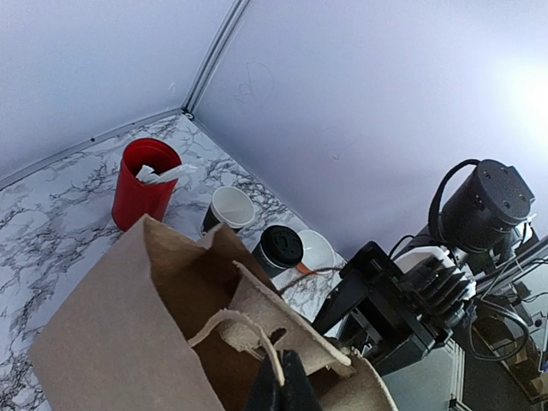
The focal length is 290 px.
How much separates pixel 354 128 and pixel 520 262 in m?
0.59

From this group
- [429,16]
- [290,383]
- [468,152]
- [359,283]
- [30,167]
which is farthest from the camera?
[468,152]

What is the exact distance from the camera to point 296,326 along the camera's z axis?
0.17 metres

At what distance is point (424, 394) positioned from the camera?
0.63 m

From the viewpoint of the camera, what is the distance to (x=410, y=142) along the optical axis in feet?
2.06

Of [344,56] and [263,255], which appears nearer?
[263,255]

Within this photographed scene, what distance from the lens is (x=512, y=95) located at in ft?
1.52

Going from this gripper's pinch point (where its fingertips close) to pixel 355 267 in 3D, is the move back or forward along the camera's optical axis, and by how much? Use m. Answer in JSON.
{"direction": "forward", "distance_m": 0.124}

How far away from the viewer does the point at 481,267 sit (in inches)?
9.47

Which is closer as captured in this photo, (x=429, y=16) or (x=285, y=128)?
(x=429, y=16)

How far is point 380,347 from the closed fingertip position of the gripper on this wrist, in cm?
14.6

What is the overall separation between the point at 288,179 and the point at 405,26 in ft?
1.69

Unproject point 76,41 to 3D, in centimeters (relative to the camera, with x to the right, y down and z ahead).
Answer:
(-35.5, -29.6, 35.9)

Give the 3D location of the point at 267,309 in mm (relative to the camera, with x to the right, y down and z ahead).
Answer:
(-7, 61, 172)

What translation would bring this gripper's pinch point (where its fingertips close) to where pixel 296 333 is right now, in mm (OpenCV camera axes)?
(10, 22, 74)

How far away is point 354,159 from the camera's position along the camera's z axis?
0.71 m

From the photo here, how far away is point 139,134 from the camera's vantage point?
25.83 inches

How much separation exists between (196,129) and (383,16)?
1.892ft

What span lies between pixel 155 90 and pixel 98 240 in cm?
42.5

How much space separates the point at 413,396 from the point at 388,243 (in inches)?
17.38

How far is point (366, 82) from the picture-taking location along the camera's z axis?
612 mm

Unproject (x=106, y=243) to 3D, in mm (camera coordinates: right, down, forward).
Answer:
(-314, 59, 460)

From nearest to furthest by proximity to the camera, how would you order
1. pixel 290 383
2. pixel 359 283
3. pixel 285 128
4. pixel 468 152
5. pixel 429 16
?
pixel 290 383 → pixel 359 283 → pixel 429 16 → pixel 468 152 → pixel 285 128

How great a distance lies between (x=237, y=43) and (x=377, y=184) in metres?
0.54

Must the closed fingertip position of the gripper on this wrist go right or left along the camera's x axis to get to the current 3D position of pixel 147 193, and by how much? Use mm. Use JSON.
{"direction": "left", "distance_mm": 207}

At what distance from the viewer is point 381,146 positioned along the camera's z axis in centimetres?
66.6

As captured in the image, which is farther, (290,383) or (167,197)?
(167,197)
